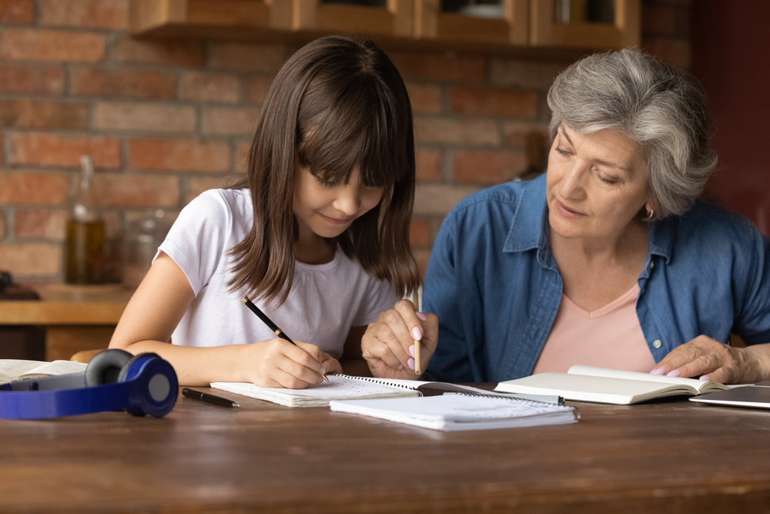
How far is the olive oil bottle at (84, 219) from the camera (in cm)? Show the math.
Endpoints: (88, 155), (83, 283)
Physical size ≈ 26.4 cm
Size in the image = √((88 − 83)² + (283 − 155)²) = 128 px
Focal length ≈ 2020 px
Distance = focal length × physical size ÷ size in the image = 2020 × 26.4 ÷ 128 = 416.6 cm
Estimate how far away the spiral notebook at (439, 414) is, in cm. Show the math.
Endpoints: (330, 408), (576, 409)
Physical size ≈ 30.5 cm
Size in the image = √((576 − 330)² + (409 − 408)²) = 246 px
Distance = focal length × physical size ÷ size in the image = 2020 × 30.5 ÷ 246 = 250.4 cm
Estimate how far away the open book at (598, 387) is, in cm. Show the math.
Endpoints: (496, 389), (729, 387)
Physical size ≈ 38.1 cm
Size in the image = √((729 − 496)² + (389 − 387)²) = 233 px
Distance = focal length × physical size ÷ size in the image = 2020 × 38.1 ÷ 233 = 330.3 cm
